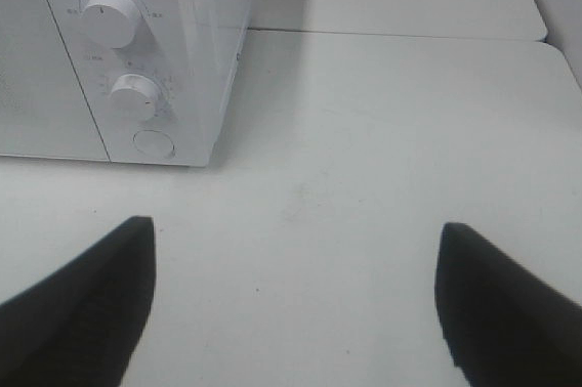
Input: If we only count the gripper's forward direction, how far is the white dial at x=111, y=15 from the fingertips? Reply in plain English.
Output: The gripper's remaining advance to be level with the white dial at x=111, y=15 is 24.9 cm.
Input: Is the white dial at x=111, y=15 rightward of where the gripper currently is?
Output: No
